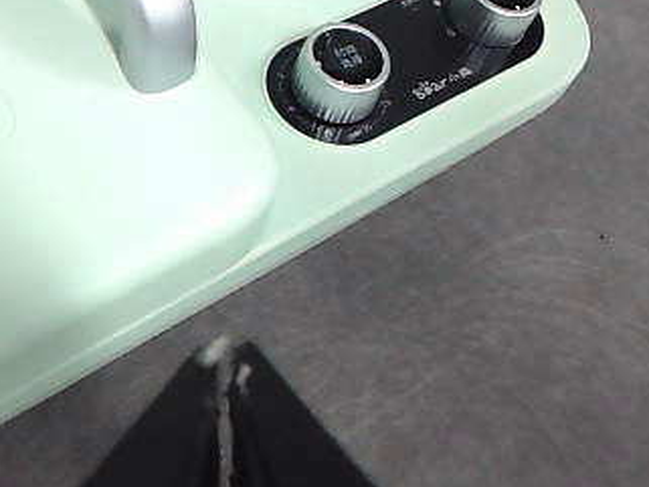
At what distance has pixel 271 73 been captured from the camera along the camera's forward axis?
1.111 ft

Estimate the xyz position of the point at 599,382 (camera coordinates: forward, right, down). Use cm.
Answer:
(38.6, 10.8, 5.4)

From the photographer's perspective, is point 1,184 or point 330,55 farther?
point 330,55

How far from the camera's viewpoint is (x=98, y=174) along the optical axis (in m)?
0.263

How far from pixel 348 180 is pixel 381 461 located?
0.102 metres

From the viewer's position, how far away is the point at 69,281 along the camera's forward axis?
24.8cm

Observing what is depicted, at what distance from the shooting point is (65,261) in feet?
0.819

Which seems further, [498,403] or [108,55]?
[498,403]

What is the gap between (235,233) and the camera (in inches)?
10.94

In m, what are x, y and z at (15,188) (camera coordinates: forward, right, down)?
(0.254, -0.088, -0.015)

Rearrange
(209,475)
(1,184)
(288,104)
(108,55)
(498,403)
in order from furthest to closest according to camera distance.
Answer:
1. (498,403)
2. (288,104)
3. (108,55)
4. (1,184)
5. (209,475)

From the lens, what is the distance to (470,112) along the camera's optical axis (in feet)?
1.187

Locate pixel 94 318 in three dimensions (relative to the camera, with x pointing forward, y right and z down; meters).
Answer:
(0.255, -0.064, 0.021)

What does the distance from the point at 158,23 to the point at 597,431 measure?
234 mm

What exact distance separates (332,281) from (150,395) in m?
0.087

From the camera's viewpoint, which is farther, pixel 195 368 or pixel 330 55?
pixel 330 55

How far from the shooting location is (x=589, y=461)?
0.368 metres

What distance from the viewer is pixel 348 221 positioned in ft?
1.113

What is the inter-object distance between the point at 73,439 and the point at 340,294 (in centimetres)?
11.7

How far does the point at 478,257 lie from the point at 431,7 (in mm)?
107

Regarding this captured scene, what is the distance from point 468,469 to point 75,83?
0.199 m

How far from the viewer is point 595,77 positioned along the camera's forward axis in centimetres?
46.7

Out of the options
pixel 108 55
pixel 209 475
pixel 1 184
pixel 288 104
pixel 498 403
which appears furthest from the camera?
pixel 498 403
